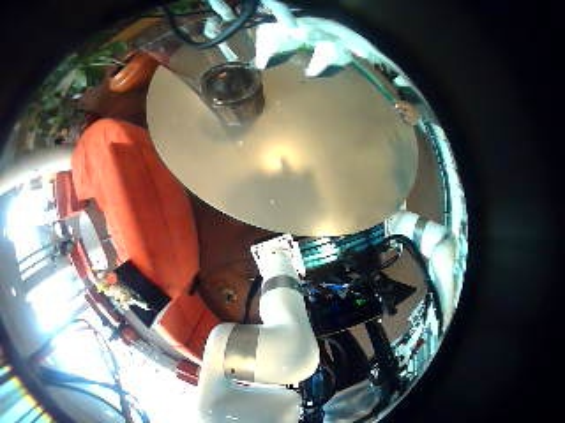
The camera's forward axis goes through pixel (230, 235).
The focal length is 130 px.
Q1. distance camera the surface at (320, 274)
Answer in cm. Round it. Just the number.
A1. 37

Q2. Of the surface at (165, 282) and the surface at (115, 265), which lies nearer to the camera?
A2. surface at (165, 282)

Q3. Work out which of the surface at (327, 150) and the surface at (219, 240) is closer to the camera.
A3. surface at (327, 150)

Q4. Range to the surface at (271, 219)? Answer in cm. Round it. Just the number.
A4. 29

Q5. Give the depth of the surface at (124, 270) relative to the camera. Answer in cm. Round it. Just the number.
A5. 64

